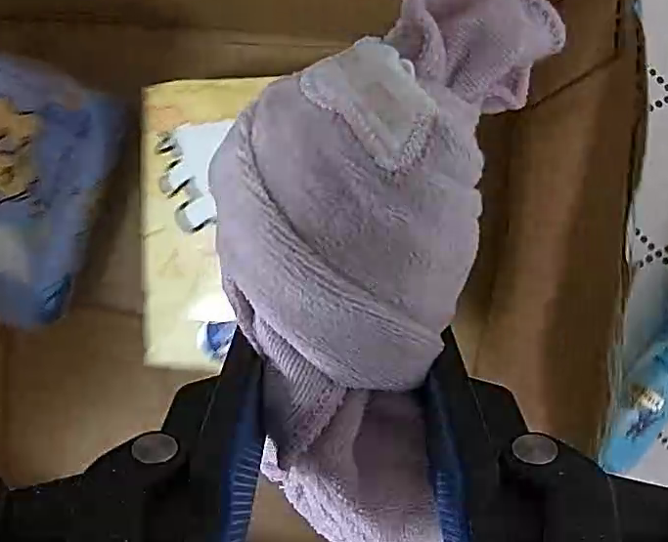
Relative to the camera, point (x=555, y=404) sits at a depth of 5.5in.
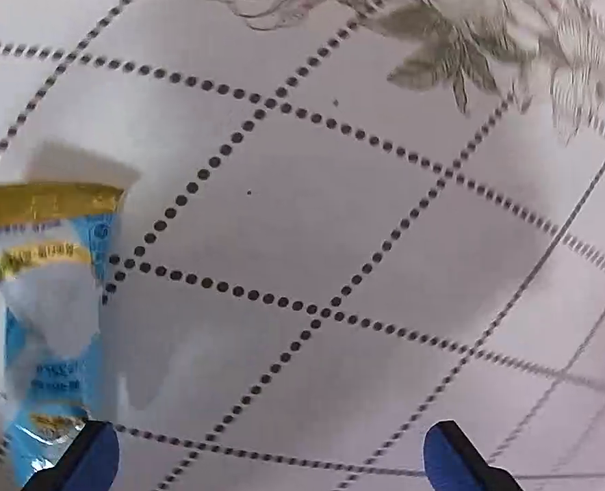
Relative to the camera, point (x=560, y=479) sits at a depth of 5.8in.
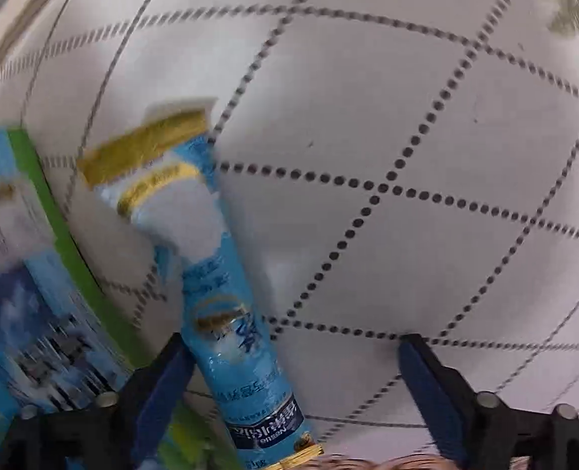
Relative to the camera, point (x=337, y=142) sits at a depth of 2.8in.
